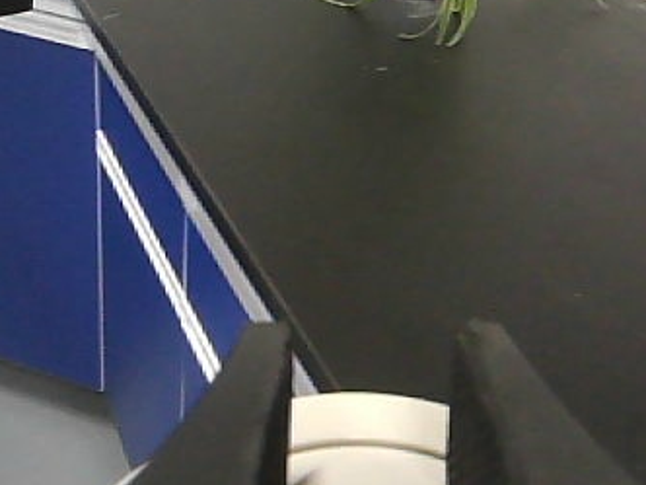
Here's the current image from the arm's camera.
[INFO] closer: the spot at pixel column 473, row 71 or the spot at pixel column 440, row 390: the spot at pixel column 440, row 390
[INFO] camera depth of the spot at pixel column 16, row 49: 127 centimeters
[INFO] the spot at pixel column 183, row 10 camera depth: 109 centimeters
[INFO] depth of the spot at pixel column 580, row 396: 59 centimeters
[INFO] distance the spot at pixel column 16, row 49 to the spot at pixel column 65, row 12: 10 centimeters
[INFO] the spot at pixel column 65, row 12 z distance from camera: 121 centimeters
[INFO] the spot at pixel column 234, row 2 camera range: 112 centimeters
